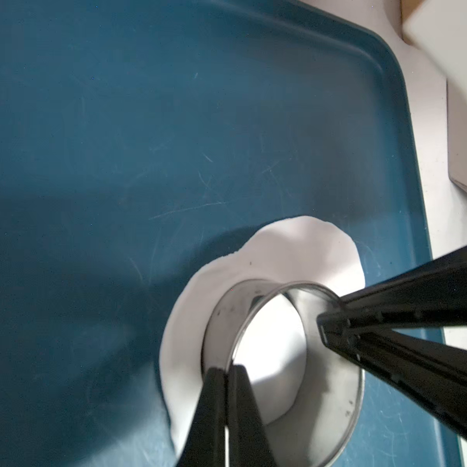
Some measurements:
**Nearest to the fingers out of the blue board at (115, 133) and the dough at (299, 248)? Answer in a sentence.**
I'd say the dough.

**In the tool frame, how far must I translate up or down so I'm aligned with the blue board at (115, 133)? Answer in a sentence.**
Go 7.2 cm up.

